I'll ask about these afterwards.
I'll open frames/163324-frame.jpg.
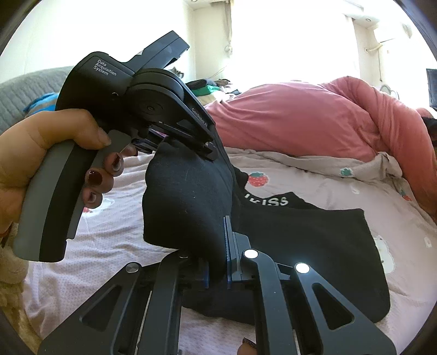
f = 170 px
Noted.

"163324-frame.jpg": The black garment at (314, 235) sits 22 cm from the camera.
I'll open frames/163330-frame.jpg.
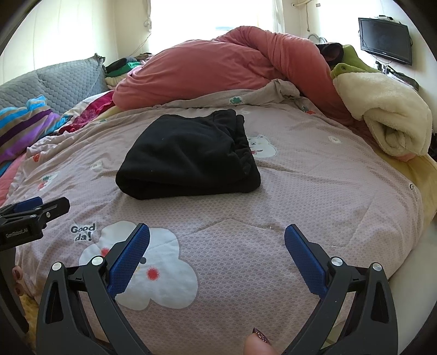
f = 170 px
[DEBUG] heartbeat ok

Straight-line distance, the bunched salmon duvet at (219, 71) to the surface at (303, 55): 30 cm.
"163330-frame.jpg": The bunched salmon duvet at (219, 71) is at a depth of 50 cm.
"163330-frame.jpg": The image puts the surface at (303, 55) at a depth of 37 cm.
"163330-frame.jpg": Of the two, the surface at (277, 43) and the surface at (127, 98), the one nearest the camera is the surface at (277, 43).
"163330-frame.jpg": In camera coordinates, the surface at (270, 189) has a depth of 22 cm.
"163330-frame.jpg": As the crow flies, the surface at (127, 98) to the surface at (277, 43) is 65 cm.
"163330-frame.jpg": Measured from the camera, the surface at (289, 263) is 13 cm away.
